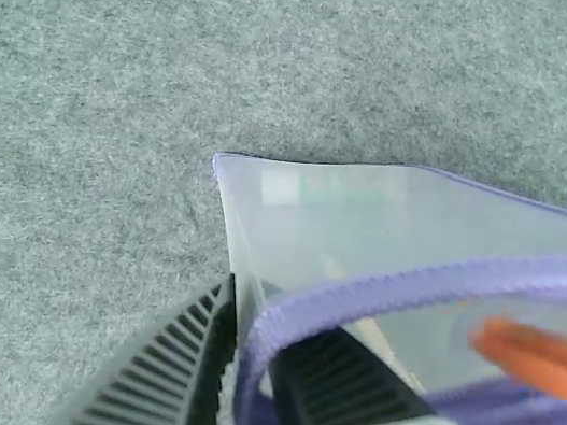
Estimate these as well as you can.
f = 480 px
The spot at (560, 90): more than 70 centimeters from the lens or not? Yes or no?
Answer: No.
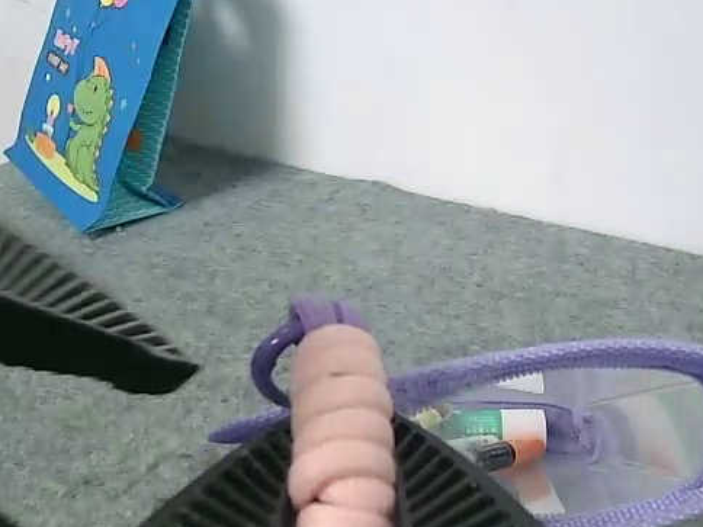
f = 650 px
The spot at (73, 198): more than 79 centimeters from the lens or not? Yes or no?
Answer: No.
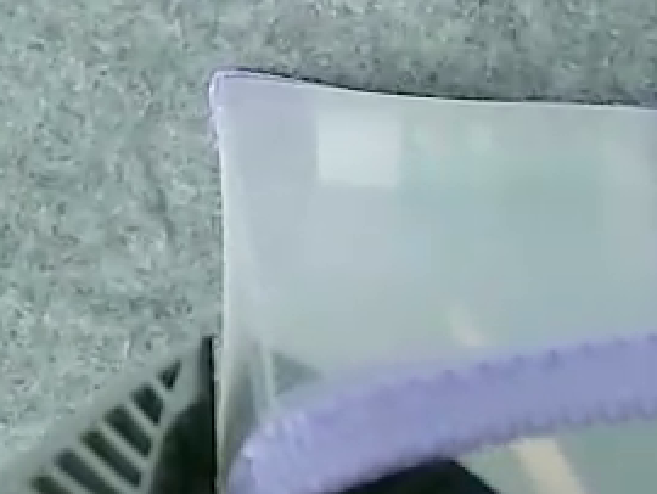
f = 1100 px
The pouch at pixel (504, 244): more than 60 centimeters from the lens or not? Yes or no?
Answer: No.
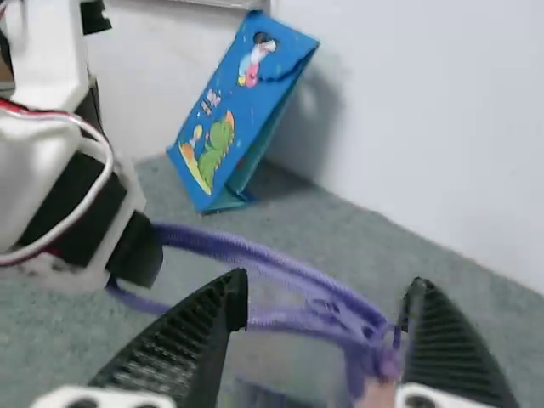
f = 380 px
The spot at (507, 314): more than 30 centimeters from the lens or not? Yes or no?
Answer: Yes.
